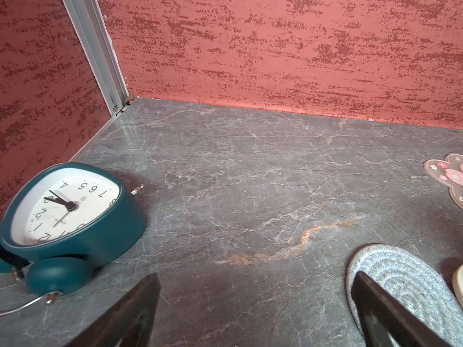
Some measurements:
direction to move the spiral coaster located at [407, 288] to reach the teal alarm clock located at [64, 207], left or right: left
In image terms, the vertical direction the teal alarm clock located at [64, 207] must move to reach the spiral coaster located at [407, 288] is down.
